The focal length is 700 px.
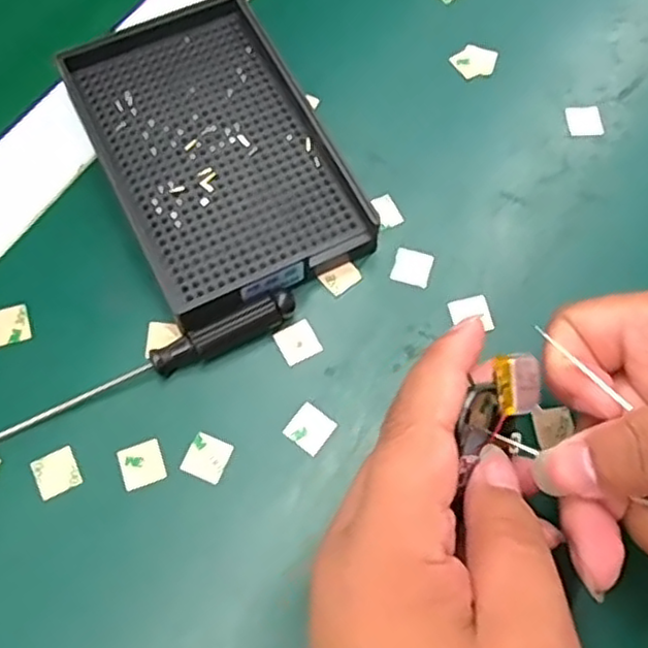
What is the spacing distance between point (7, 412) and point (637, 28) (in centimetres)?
34.3

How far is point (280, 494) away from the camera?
0.27 meters

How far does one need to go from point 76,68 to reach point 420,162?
15.8 centimetres

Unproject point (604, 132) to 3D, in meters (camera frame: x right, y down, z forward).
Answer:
(0.131, -0.089, 0.329)

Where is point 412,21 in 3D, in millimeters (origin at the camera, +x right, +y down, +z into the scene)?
(44, -150, 347)

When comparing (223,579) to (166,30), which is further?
(166,30)

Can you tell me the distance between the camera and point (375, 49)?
13.39 inches

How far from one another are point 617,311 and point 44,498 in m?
0.21

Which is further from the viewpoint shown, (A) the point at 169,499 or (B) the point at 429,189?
(B) the point at 429,189

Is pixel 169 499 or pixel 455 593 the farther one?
pixel 169 499

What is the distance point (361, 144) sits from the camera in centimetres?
31.7

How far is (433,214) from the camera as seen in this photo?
0.31 meters

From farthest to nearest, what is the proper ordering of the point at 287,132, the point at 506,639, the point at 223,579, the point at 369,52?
the point at 369,52 → the point at 287,132 → the point at 223,579 → the point at 506,639

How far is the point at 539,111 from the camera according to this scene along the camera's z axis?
331 millimetres

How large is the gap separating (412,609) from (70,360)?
170 millimetres

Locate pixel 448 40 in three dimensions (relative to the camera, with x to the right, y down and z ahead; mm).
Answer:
(61, -139, 345)

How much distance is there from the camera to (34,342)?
0.28 metres

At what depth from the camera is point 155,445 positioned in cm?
27.0

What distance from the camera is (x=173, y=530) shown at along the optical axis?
25.8 cm

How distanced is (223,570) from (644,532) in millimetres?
142

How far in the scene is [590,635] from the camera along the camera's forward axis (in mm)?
251

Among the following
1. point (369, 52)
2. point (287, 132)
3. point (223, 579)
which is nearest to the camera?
point (223, 579)

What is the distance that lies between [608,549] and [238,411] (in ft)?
0.45
